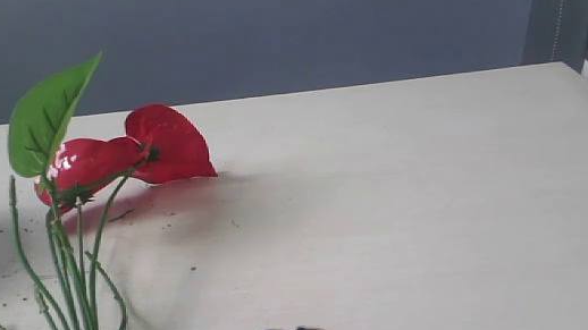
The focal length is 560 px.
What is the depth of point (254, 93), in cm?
97.7
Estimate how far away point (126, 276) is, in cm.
42.2
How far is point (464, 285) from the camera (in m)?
0.38
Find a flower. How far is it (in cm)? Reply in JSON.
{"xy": [174, 146], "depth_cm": 48.7}
